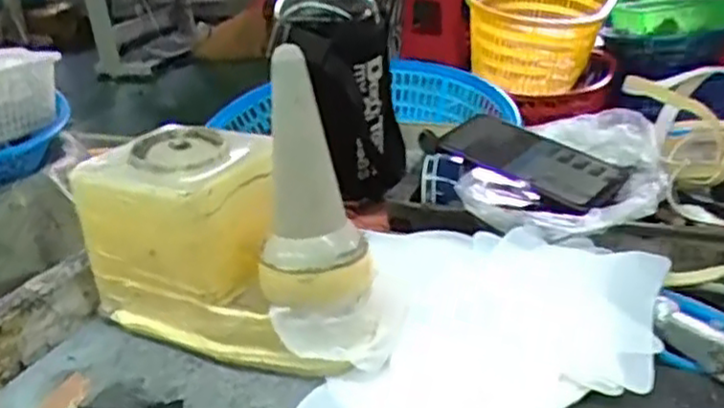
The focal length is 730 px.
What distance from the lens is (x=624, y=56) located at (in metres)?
2.130

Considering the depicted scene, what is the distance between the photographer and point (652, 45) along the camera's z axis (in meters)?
2.162

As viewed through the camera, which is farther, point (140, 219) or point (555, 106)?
point (555, 106)

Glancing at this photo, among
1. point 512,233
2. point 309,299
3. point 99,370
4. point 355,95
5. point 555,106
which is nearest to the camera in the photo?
point 309,299

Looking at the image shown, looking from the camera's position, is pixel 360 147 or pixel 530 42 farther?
pixel 530 42

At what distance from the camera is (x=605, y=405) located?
0.412 m

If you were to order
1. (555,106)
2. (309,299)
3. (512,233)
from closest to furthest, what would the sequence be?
(309,299) < (512,233) < (555,106)

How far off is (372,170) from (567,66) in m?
1.606

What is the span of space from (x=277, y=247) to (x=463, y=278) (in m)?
0.173

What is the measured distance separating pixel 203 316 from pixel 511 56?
192.0cm

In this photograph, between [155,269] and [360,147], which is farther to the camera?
[360,147]

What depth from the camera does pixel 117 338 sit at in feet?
1.683

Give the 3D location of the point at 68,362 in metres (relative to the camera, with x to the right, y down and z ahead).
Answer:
(-0.198, 0.107, 0.489)

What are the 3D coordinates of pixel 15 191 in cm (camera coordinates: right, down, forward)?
(-65.5, -2.4, 137.4)

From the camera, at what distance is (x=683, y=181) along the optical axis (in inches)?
23.09

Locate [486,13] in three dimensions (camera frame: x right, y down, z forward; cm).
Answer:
(37.5, -57.1, 217.8)

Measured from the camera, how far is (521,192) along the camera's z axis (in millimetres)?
587

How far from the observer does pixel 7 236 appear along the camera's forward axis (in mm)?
1326

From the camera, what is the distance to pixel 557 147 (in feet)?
2.134

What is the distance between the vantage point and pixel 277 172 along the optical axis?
1.488ft

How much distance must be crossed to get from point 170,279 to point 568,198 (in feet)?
1.063

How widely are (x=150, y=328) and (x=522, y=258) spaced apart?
0.275m
